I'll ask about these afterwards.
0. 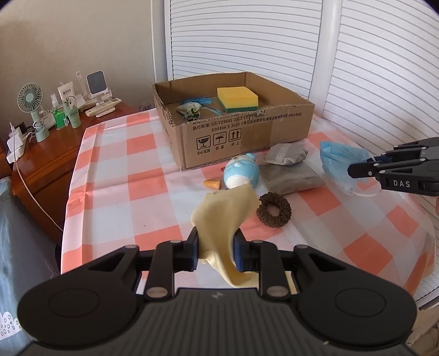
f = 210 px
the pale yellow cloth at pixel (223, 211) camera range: 13.9 cm
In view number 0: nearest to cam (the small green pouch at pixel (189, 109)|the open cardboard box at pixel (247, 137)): the open cardboard box
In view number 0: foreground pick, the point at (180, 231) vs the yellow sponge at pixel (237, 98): the point at (180, 231)
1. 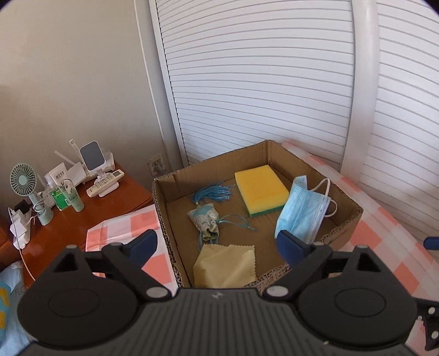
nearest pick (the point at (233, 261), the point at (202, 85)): the point at (233, 261)
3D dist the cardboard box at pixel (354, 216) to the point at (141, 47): 89.8 cm
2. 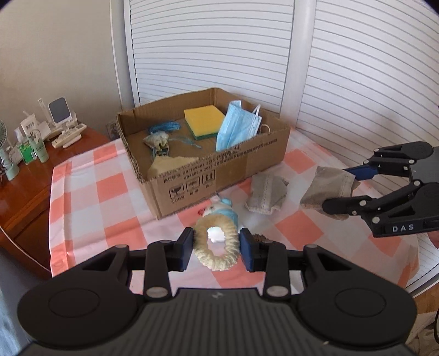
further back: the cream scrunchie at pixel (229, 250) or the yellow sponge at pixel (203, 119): the yellow sponge
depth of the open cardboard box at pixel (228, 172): 29.1 cm
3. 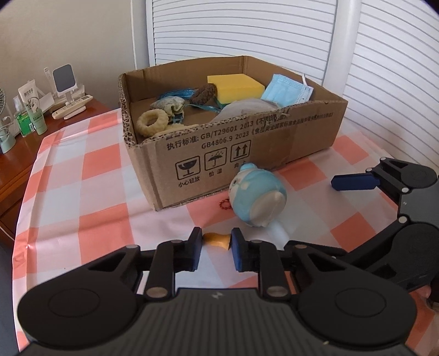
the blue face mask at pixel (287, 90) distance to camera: 23.5 cm
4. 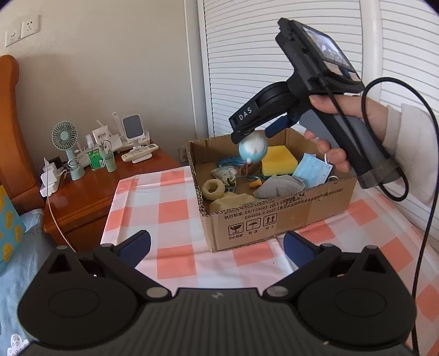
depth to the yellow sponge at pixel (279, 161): 37.5 cm
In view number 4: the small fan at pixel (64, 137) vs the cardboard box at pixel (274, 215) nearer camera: the cardboard box
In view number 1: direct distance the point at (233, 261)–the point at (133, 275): 21.1 cm
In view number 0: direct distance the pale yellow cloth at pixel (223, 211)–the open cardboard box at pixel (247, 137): 18.4 cm
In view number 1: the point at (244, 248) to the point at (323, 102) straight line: 36.2 cm
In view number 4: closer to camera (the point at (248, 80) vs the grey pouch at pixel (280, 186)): the grey pouch at pixel (280, 186)
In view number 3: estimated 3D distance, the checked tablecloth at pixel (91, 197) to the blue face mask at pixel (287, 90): 26.6 cm
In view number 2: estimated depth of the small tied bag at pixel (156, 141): 34.2 cm
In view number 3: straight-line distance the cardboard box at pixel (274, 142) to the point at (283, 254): 12.2 cm
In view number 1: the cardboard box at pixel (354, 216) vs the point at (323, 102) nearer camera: the cardboard box at pixel (354, 216)
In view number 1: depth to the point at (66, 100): 56.0 cm
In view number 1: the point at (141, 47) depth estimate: 66.8 cm
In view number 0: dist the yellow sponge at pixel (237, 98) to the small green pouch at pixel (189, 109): 10.1 cm
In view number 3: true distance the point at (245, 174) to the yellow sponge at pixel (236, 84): 18.7 cm
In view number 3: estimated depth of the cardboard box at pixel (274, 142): 18.5 cm
